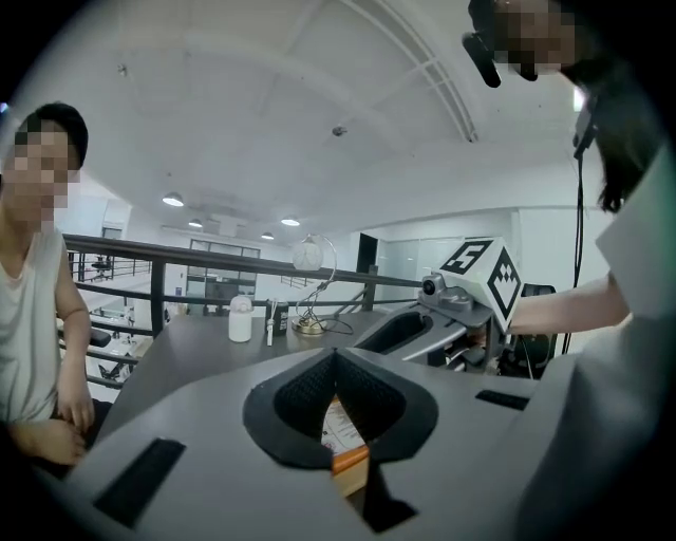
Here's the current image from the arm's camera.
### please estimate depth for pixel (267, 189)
Roughly 3.99m from the viewpoint.

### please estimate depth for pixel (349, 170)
Roughly 3.45m from the viewpoint.

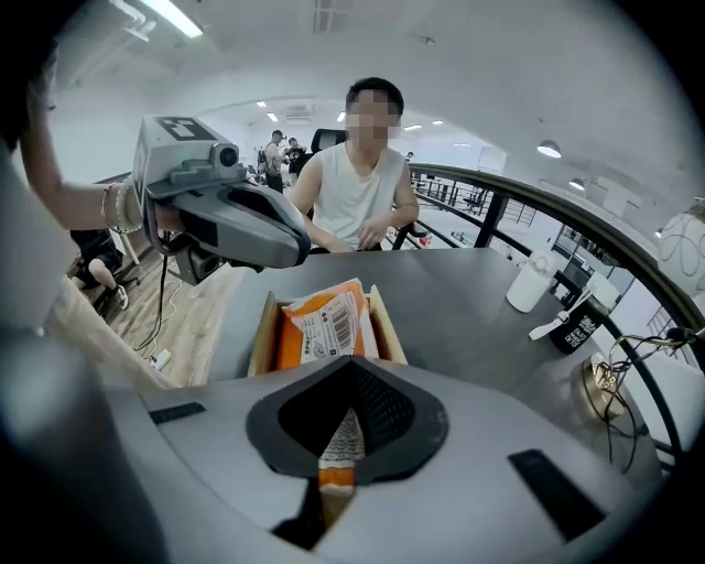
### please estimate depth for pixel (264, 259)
Roughly 0.10m from the viewpoint.

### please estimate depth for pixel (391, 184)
Roughly 0.61m from the viewpoint.

